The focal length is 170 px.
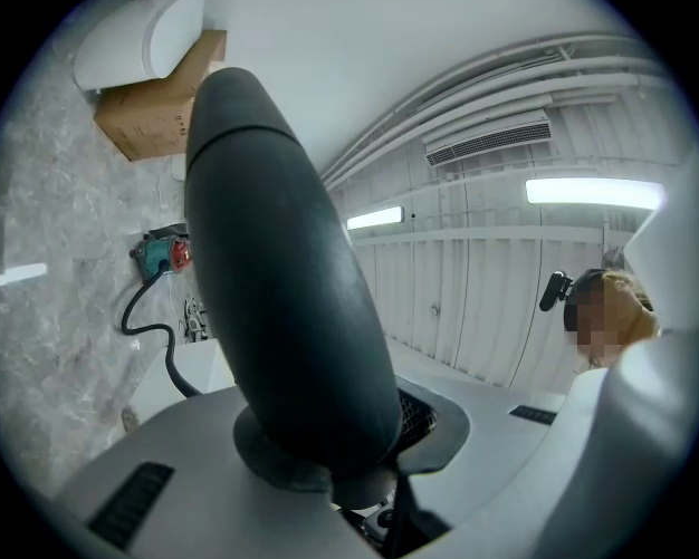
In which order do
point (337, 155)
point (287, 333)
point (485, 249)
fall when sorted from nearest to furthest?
point (287, 333) → point (485, 249) → point (337, 155)

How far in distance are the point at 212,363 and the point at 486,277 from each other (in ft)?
8.114

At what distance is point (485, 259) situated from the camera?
57.11 inches

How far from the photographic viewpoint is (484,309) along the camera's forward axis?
1.510 m

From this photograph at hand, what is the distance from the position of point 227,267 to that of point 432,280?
2.248 meters

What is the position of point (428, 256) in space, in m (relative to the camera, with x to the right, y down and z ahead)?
(0.992, -0.298, 2.019)

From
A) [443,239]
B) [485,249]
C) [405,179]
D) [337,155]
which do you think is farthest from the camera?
[337,155]

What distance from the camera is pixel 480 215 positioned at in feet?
4.630

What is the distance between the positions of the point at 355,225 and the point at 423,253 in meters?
1.128

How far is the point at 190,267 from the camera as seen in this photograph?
2057mm

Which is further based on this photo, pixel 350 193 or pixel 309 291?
pixel 350 193

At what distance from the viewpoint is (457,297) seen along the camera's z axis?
176.1 centimetres

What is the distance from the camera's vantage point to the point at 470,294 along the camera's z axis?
5.325 feet

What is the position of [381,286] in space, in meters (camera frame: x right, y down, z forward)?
(0.541, 0.114, 2.845)

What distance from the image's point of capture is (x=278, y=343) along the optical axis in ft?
0.177

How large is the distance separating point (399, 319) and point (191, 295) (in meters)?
3.221

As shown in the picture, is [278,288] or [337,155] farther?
[337,155]

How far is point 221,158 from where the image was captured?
5.6 centimetres

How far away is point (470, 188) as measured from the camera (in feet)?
4.681

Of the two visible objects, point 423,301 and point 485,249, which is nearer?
point 485,249

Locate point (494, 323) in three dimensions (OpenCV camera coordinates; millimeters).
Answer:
(1506, 446, 1425)

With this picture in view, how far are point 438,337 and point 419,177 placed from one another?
2.085 meters

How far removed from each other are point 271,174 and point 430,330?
8.101 feet
